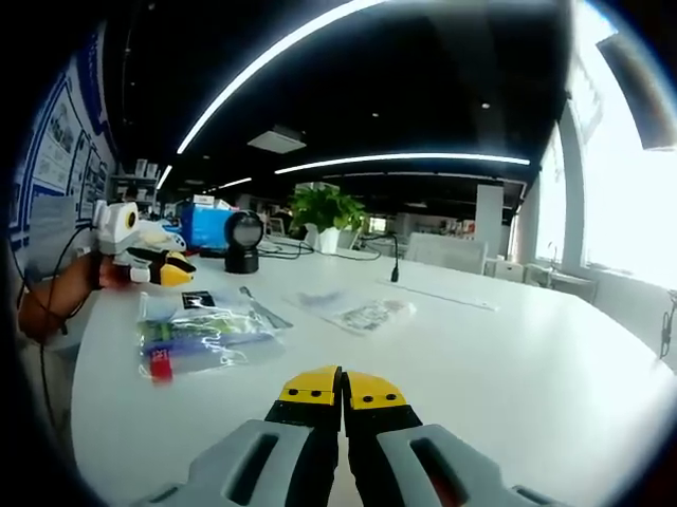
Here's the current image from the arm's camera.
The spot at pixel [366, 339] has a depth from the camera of 9 in.
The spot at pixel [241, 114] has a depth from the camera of 112 in.
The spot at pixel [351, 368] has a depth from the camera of 7 in.
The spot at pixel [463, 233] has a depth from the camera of 192 in.
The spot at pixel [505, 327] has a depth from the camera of 11 in.
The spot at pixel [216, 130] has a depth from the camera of 127 in.
